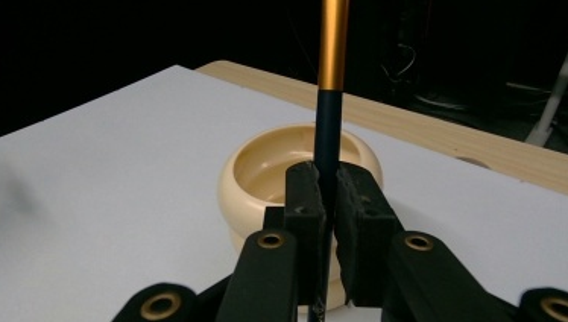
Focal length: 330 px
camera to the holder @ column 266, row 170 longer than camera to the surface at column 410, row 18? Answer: No
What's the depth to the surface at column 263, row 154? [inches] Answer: Its depth is about 9.4 in.
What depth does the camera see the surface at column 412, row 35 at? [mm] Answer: Around 1510 mm.
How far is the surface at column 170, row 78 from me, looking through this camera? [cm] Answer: The depth is 60.5 cm.
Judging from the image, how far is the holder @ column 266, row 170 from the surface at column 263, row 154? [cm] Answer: Straight line: 1.6 cm.
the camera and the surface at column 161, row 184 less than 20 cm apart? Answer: No
